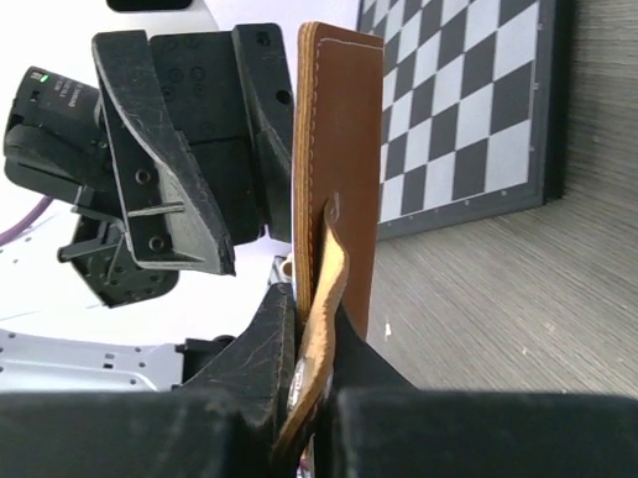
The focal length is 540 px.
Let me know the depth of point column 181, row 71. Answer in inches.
9.4 inches
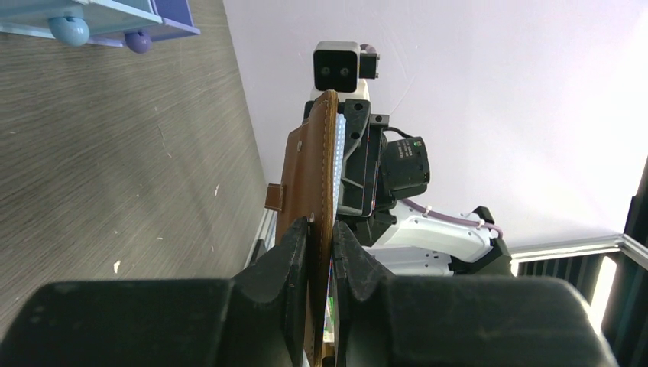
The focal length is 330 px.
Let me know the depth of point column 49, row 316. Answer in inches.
1.2 inches
